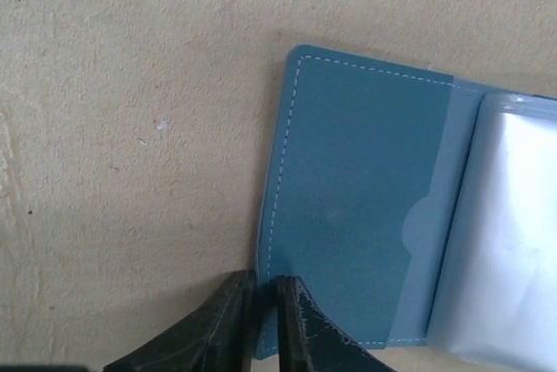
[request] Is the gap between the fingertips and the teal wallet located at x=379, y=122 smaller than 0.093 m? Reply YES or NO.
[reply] YES
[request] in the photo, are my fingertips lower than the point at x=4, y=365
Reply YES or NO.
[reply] NO
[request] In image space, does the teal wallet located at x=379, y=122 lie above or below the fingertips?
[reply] above
